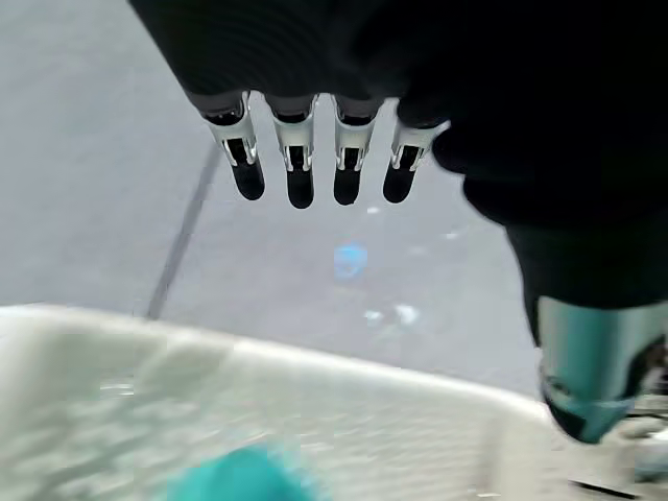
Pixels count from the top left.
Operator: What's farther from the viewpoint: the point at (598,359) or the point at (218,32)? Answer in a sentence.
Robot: For the point at (598,359) versus the point at (218,32), the deeper object is the point at (598,359).
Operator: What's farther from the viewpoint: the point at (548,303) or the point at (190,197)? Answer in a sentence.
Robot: For the point at (548,303) versus the point at (190,197), the deeper object is the point at (190,197).
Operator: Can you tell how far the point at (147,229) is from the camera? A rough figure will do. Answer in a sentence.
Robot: The distance between the lens and the point at (147,229) is 19 inches.
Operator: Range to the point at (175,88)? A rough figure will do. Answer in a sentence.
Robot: Seen from the camera, the point at (175,88) lies at a depth of 20 inches.
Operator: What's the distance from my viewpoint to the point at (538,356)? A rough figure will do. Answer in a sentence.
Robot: From the viewpoint of this photo, the point at (538,356) is 20 inches away.
